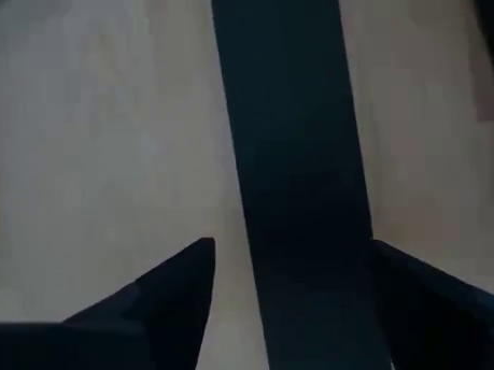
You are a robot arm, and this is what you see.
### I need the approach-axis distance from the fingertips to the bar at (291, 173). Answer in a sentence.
In the gripper's forward direction, the gap from the tips to the bar at (291, 173) measures 4.6 cm.

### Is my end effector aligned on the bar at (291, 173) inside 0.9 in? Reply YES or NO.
YES

